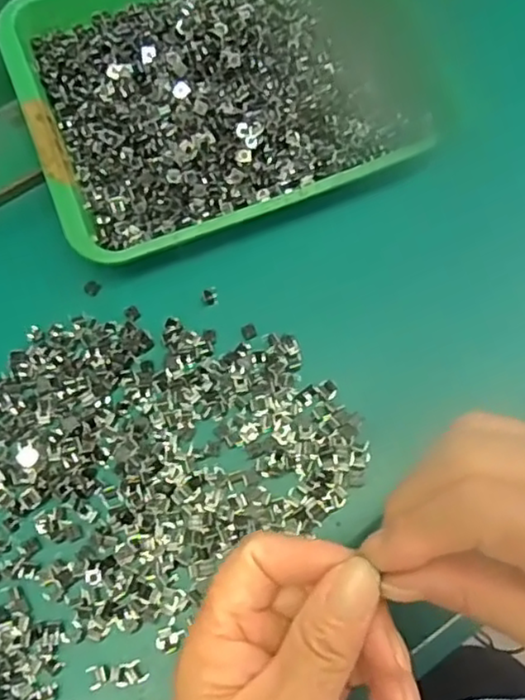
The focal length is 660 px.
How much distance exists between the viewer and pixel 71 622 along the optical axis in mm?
271

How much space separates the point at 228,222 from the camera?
32.5 centimetres

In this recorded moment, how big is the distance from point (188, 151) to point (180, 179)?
1.6 cm

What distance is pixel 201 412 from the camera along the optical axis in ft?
0.99

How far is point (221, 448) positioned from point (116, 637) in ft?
0.29

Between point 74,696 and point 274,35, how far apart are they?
1.091 feet

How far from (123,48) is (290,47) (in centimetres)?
8.9

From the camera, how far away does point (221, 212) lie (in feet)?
1.08

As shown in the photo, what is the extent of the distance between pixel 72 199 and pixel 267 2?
156 millimetres

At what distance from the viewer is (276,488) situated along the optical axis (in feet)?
0.94

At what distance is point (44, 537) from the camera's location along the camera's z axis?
0.28m

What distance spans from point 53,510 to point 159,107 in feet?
0.67

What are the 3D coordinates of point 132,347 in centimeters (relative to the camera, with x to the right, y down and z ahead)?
(-6.2, -0.1, 31.4)

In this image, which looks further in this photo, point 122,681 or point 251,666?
point 122,681

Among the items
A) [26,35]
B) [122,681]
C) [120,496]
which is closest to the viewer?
[122,681]

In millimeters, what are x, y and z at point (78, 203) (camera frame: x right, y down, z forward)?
(-90, -72, 325)

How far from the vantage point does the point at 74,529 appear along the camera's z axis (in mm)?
284

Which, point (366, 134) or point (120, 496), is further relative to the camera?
point (366, 134)

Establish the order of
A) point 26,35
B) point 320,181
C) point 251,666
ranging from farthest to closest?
point 26,35
point 320,181
point 251,666

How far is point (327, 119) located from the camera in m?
0.34

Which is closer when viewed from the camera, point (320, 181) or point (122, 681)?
point (122, 681)

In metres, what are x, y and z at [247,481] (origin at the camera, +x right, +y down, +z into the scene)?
(-0.007, 0.058, 0.289)

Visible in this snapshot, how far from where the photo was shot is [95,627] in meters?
0.27
